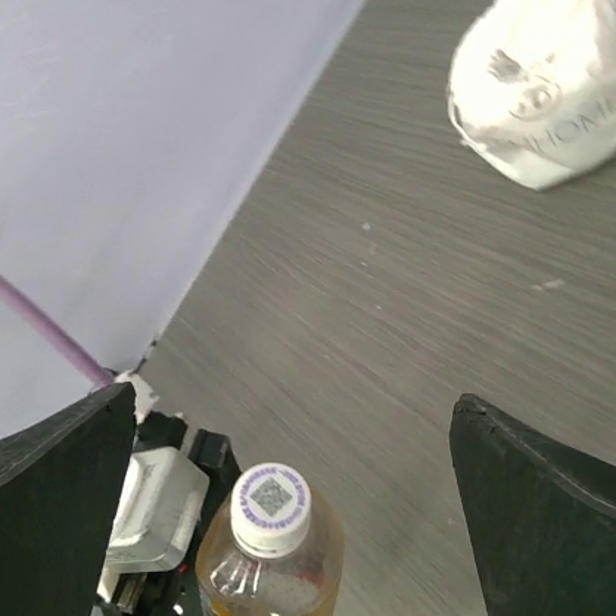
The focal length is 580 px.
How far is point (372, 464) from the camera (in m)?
0.506
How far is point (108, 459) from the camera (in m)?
0.131
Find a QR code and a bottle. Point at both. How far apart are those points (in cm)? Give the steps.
QR code: pixel (270, 495), depth ≈ 21.6 cm
Bottle: pixel (270, 559), depth ≈ 22.1 cm
Offset in the image plane ≈ 2.6 cm
Depth offset = 22.1 - 21.6 = 0.5 cm
Total distance = sqrt(offset in the image plane^2 + depth offset^2) = sqrt(2.6^2 + 0.5^2) = 2.6 cm
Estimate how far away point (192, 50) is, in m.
0.701
